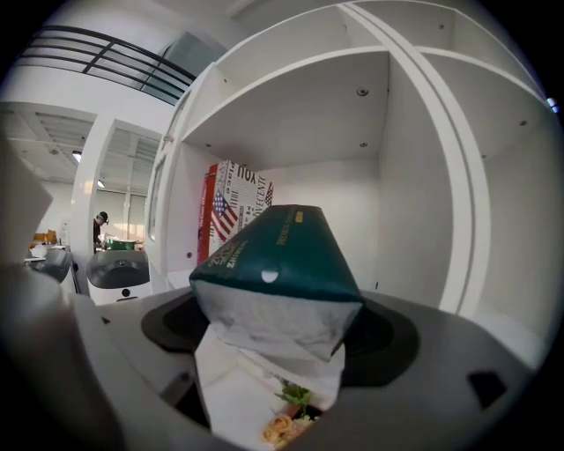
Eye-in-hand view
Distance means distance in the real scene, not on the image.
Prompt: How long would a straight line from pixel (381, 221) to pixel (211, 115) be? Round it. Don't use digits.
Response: Thirty-seven centimetres

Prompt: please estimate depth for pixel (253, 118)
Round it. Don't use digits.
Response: Nineteen centimetres

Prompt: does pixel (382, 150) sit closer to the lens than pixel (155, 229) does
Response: Yes

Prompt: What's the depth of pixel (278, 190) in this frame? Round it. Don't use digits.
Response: Thirty-eight centimetres

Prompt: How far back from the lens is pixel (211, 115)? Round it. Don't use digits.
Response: Eighteen centimetres

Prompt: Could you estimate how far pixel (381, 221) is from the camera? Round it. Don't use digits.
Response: Twenty-three centimetres

